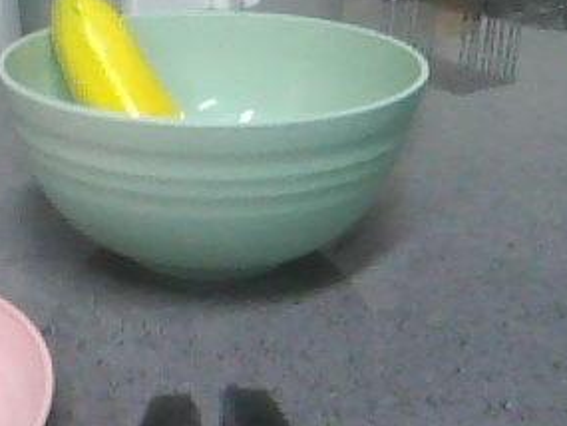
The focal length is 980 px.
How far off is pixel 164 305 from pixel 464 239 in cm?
17.6

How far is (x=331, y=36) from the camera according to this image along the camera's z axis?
519mm

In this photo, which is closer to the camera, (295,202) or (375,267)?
(295,202)

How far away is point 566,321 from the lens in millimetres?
441

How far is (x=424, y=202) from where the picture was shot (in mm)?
563

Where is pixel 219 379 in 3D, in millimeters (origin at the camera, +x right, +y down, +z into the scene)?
(-25, 65, 380)

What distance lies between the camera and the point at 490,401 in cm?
37.9

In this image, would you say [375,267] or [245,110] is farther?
[245,110]

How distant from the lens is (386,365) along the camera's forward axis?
398mm

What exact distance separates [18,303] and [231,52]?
0.20 m

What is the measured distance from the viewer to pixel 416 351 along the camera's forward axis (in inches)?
16.10

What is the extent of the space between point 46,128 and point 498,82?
483mm

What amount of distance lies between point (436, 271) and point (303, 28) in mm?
150

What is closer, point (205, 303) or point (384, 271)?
point (205, 303)

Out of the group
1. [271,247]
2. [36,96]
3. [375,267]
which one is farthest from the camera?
[375,267]

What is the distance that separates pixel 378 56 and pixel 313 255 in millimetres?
103

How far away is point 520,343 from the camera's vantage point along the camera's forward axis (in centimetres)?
42.2

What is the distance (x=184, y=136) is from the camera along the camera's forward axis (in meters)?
0.36

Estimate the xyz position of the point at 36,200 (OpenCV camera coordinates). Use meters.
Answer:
(-0.135, -0.007, 0.526)

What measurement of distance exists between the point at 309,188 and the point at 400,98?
0.177 feet

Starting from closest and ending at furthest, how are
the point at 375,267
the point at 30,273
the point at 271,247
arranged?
the point at 271,247, the point at 30,273, the point at 375,267

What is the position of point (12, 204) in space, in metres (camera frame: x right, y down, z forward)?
(-0.146, -0.005, 0.519)

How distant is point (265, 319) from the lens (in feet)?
1.39
